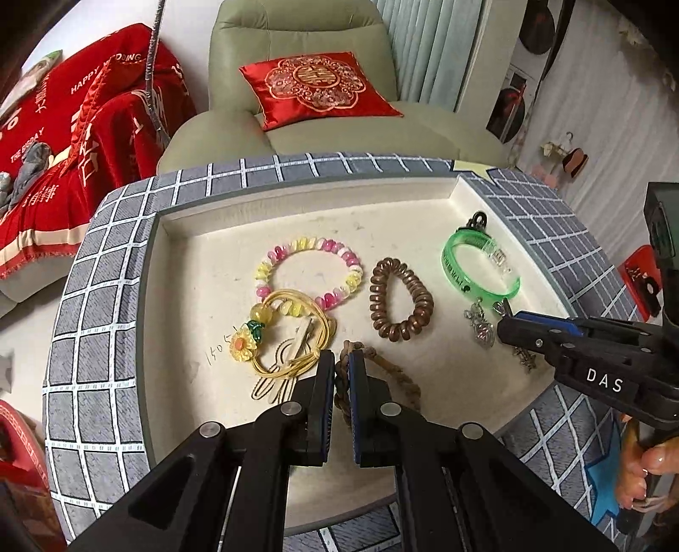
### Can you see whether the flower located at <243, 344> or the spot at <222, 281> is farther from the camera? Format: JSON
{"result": "spot at <222, 281>"}

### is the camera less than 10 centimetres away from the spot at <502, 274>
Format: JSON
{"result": false}

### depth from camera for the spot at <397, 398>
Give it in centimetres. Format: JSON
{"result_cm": 13.5}

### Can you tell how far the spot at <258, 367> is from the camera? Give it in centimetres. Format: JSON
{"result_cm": 13.4}

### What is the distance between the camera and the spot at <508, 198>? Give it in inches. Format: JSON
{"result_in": 12.1}

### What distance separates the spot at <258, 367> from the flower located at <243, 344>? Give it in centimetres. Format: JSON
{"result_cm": 1.5}

